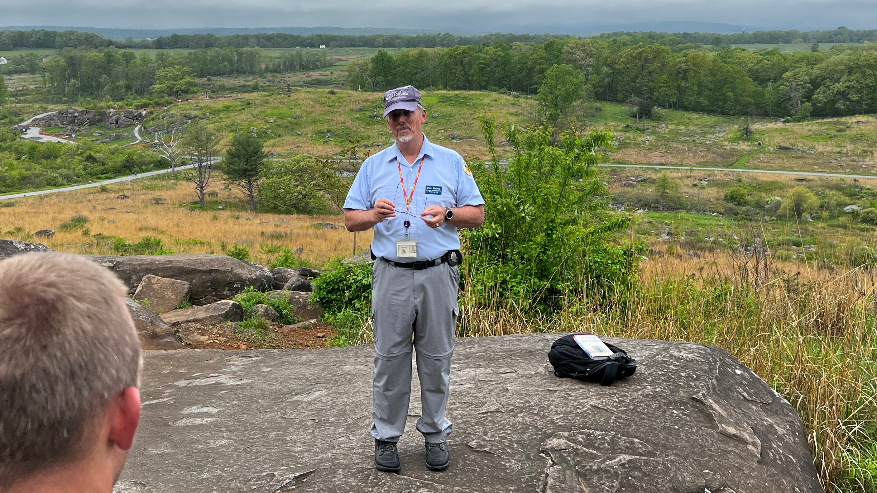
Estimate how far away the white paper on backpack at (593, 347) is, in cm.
505.9
